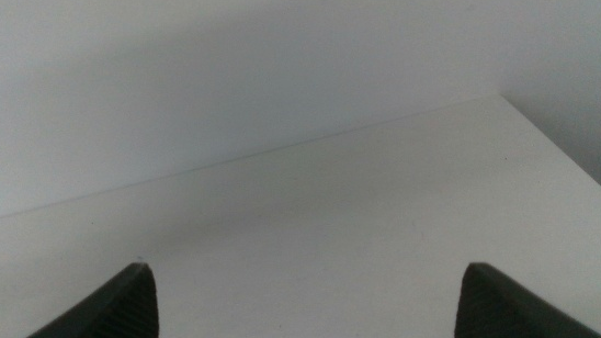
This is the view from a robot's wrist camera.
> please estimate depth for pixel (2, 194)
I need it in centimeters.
About 66.9 cm from the camera.
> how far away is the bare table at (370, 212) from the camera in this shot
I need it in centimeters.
I'd estimate 46.6 cm.
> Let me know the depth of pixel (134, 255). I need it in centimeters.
The camera is 50.8 cm from pixel (134, 255).
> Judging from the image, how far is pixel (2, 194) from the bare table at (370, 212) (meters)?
Estimated: 0.519 m.
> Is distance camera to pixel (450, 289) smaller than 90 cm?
yes
